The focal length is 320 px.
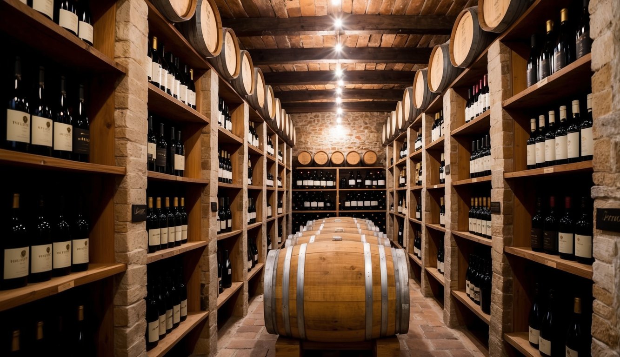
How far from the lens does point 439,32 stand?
4.25m

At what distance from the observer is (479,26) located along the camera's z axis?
2.57 metres

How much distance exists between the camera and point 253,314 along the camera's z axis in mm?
3875

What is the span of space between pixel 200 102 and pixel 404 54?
11.4 feet

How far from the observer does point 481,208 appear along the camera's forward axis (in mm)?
3174

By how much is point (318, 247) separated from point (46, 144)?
5.02ft

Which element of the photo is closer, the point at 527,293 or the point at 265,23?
the point at 527,293

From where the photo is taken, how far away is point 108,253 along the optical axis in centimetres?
174

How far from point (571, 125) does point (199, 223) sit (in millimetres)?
2810

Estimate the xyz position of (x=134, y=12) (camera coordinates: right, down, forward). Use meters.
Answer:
(-0.96, -0.91, 1.77)

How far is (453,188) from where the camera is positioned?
11.5 feet

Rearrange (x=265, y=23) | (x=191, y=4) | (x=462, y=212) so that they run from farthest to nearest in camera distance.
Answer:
1. (x=265, y=23)
2. (x=462, y=212)
3. (x=191, y=4)

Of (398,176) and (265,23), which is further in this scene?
(398,176)

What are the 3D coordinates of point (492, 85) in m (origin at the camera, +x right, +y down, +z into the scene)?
(1.45, -0.74, 2.56)

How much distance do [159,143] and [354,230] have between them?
2.15 m

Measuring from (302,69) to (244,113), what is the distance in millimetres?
2607

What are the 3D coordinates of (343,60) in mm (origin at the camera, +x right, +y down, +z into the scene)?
(516, -1850, 5055)

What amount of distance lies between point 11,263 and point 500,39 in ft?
10.4

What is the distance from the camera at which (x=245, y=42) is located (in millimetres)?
4926

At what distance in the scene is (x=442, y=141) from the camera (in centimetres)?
400

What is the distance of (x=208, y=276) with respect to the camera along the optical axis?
2771 mm

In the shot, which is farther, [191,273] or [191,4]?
[191,273]

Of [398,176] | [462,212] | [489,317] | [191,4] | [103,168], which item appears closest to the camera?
[103,168]
